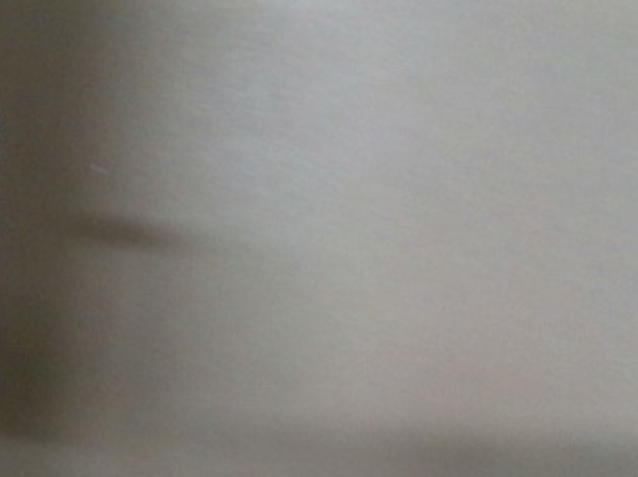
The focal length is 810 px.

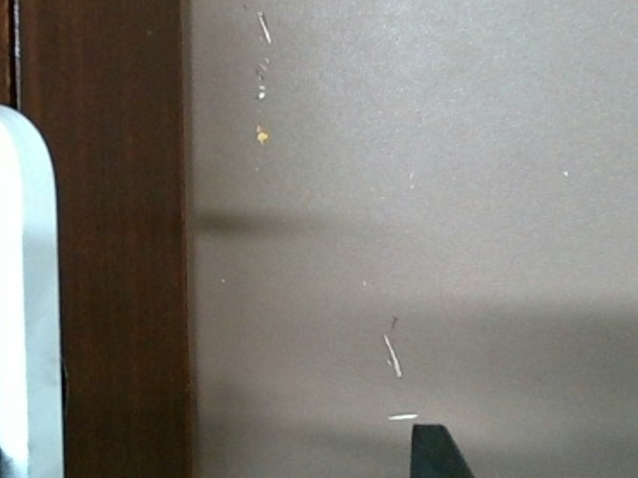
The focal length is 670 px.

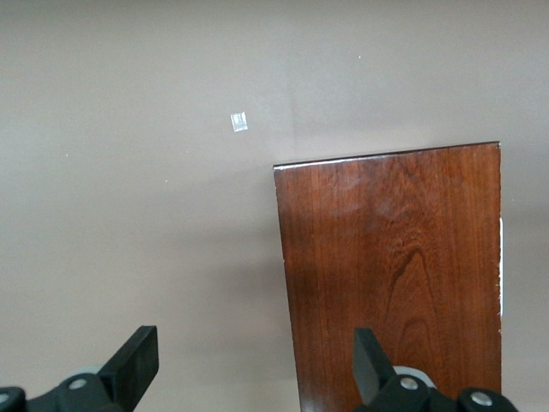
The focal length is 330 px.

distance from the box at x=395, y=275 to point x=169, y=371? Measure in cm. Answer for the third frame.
49.7 centimetres
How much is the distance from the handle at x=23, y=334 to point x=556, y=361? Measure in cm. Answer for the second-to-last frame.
19.5 centimetres
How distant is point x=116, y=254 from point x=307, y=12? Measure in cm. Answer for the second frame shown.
12.3 centimetres
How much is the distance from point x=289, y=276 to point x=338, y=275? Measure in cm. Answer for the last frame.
5.8 centimetres
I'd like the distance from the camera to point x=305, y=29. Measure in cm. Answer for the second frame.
26.4 centimetres
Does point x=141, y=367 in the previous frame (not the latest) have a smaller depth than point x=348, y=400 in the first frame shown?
Yes
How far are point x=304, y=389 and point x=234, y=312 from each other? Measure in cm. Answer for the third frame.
23.9 centimetres
